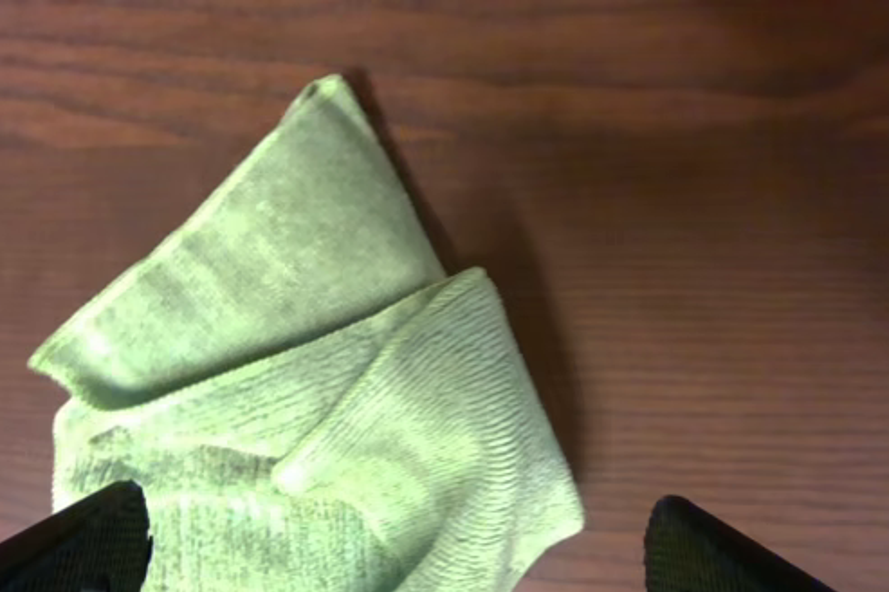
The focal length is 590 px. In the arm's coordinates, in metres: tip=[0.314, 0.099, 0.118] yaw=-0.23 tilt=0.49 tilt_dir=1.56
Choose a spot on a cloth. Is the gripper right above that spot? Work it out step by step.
Cloth: at (294, 378)
Going straight down, the gripper lands at: (425, 455)
Gap right in the picture ≈ -0.044 m
Gap up in the picture ≈ 0.021 m
Picture right, in the arm's axes = (cos(yaw), sin(yaw)) = (cos(-0.23), sin(-0.23)) = (0.974, -0.228)
Picture up, in the arm's axes = (-sin(yaw), cos(yaw)) = (0.228, 0.974)
Move = gap right × picture right + gap up × picture up = -0.044 × (0.974, -0.228) + 0.021 × (0.228, 0.974) = (-0.038, 0.030) m
Goal = tip + move = (0.314, 0.099) + (-0.038, 0.030) = (0.276, 0.129) m
Length of the move = √((-0.038)² + 0.030²) = 0.048 m
Lined up (within 0.02 m)? 0.048 ≥ 0.02, so no
